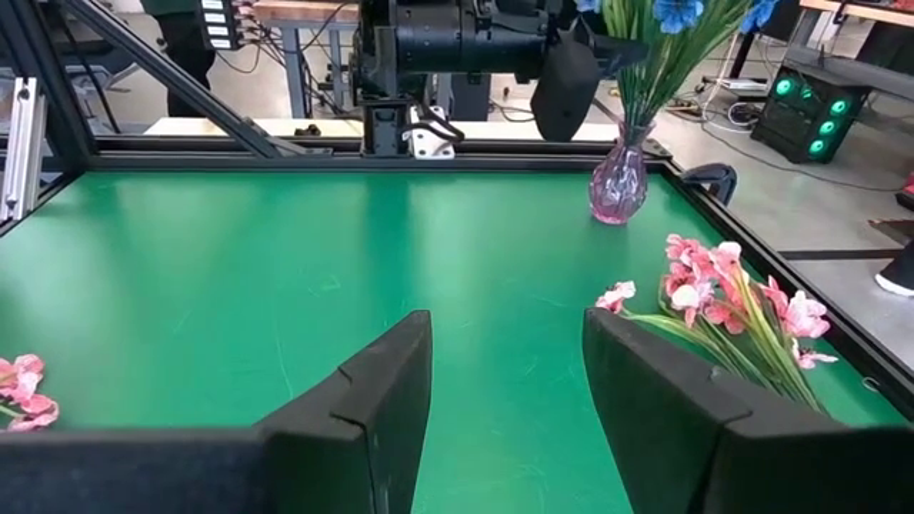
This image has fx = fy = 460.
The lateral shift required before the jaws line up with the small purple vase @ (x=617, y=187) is 16 centimetres right.
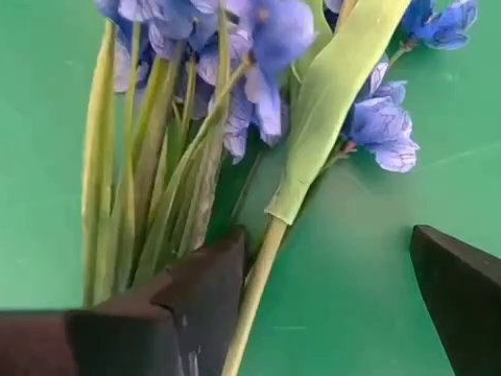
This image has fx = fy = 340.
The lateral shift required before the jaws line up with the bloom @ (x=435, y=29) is 4 centimetres right.
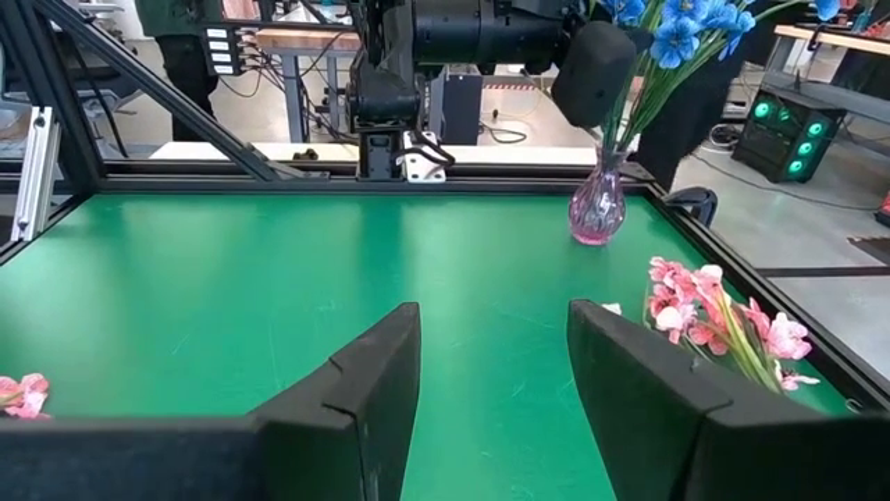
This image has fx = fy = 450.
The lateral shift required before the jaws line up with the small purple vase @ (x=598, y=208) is 16 centimetres right.
